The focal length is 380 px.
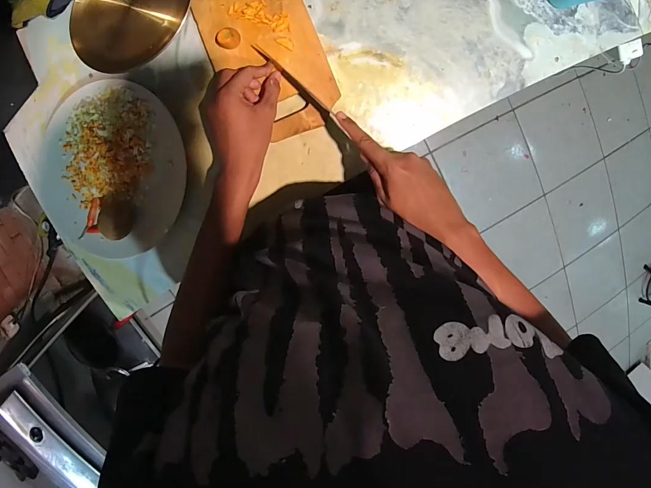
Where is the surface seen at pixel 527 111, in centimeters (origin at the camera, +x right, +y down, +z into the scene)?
(82.9, -56.1, 132.0)

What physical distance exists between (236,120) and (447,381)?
1.085 feet

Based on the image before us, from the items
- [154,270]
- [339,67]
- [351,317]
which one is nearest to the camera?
[351,317]

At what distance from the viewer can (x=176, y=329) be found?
385mm

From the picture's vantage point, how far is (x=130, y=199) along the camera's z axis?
46.9 cm

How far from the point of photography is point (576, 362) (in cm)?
19.2

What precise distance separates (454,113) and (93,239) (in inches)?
21.86

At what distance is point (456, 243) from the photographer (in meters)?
0.36

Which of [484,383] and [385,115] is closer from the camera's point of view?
[484,383]

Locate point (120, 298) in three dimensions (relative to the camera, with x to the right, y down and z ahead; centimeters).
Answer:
(-33.3, 8.6, 53.7)

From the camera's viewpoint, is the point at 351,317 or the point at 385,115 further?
the point at 385,115

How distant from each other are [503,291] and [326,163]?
274mm

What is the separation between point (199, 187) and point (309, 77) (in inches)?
8.08

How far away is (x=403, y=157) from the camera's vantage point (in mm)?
385

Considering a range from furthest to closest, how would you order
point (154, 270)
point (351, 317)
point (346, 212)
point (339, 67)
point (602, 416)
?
point (154, 270) > point (339, 67) > point (346, 212) > point (351, 317) > point (602, 416)

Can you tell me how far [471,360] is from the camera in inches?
8.06

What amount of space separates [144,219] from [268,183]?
18.5 centimetres

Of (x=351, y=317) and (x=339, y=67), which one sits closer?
(x=351, y=317)

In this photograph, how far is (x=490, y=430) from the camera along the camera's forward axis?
16.7 centimetres

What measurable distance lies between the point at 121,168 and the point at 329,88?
29.2 centimetres

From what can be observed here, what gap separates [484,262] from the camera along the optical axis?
1.192 feet

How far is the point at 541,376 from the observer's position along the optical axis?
7.31 inches

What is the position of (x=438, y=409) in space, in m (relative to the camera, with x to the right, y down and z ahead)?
(0.060, 0.089, 0.180)
